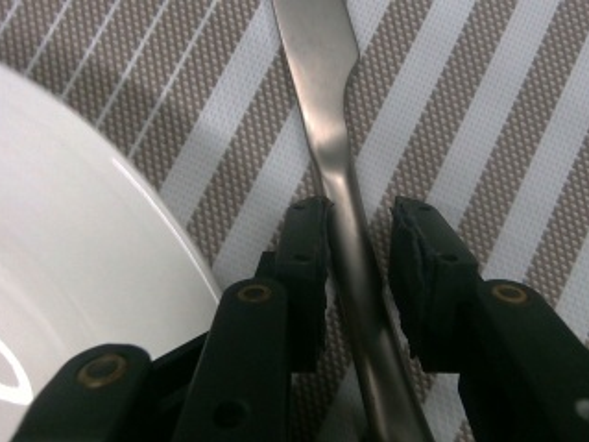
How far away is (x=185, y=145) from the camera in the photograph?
0.379ft

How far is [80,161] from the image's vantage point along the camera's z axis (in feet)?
0.26

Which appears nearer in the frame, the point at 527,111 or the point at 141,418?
the point at 141,418

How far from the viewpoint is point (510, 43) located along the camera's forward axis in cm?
11.4

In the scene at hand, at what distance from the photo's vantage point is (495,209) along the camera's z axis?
11.1cm

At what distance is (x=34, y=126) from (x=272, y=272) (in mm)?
53

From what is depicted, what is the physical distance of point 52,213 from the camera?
0.271 feet

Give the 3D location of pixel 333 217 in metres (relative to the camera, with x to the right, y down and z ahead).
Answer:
(0.010, -0.001, 0.097)

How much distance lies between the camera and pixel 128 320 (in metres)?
0.08

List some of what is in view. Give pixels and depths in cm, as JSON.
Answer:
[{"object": "knife", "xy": [338, 158], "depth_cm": 10.5}, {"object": "striped placemat", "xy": [527, 139], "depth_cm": 11.2}, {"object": "white plate", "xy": [47, 241], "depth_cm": 8.4}]

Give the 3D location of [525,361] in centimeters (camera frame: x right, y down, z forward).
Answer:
(3.0, 1.9, 5.0)

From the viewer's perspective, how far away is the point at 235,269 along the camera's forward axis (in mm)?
113

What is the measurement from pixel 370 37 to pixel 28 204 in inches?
3.75

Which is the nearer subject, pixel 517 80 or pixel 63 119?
pixel 63 119

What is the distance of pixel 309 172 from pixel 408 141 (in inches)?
1.19

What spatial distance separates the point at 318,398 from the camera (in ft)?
0.36

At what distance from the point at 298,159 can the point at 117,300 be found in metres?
0.06

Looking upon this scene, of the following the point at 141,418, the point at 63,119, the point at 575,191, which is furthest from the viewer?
the point at 575,191
